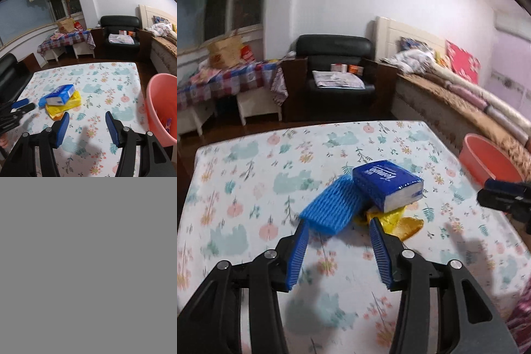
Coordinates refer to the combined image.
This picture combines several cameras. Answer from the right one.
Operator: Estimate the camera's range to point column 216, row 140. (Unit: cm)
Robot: about 104.3 centimeters
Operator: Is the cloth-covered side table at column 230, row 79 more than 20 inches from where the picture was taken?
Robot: yes
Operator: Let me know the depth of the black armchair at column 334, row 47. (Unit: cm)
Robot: about 128.7 centimeters
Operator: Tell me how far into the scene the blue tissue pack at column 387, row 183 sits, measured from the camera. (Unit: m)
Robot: about 0.165 meters
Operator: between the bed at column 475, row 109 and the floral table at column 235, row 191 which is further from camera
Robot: the bed
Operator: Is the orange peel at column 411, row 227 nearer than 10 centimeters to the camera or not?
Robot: no
